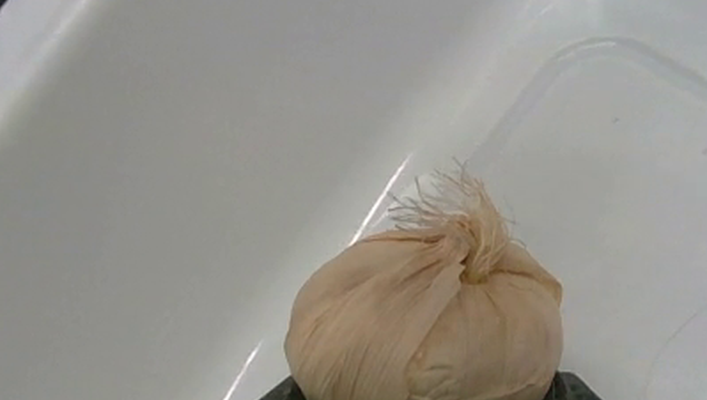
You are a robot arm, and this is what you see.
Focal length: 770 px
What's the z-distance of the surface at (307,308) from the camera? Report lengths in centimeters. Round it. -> 13 centimeters
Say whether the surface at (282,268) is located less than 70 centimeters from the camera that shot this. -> yes
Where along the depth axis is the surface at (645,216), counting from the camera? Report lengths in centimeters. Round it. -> 27 centimeters
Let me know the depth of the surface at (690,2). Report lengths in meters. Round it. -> 0.29 meters
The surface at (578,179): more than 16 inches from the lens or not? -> no
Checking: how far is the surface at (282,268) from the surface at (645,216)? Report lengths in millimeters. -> 141 millimeters
